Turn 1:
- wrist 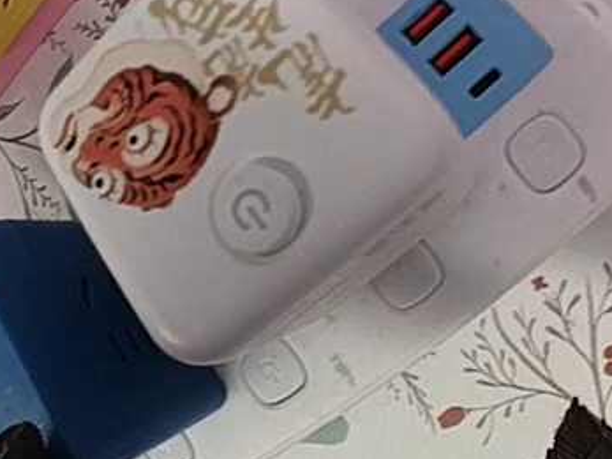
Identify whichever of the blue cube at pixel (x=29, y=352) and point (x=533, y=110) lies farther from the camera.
Point (x=533, y=110)

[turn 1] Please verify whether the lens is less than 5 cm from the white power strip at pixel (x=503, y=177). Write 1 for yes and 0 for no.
0

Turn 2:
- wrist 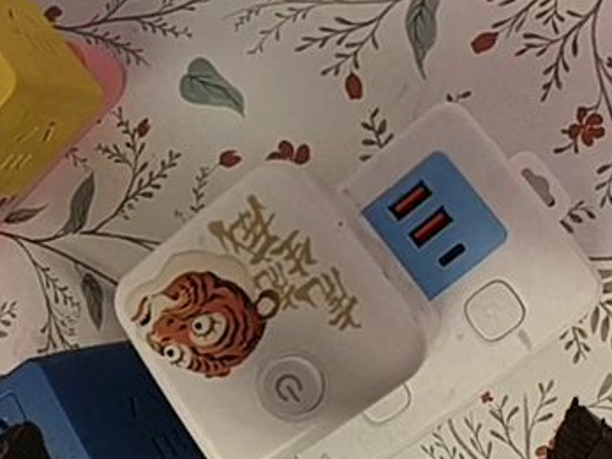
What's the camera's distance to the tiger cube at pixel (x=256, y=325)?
About 12.5 cm

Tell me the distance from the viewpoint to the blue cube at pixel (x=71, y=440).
About 13.7 cm

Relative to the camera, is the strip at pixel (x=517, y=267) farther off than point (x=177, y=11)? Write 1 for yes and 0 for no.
0

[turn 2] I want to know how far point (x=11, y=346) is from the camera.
About 25.2 cm

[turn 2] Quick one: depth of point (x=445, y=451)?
About 19.8 cm

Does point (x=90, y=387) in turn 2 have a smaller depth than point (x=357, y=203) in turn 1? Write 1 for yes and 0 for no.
0

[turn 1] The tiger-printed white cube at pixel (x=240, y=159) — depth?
About 8.4 cm

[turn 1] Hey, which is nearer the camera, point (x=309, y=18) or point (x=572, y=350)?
Point (x=309, y=18)

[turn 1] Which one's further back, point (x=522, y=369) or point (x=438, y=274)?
Point (x=522, y=369)

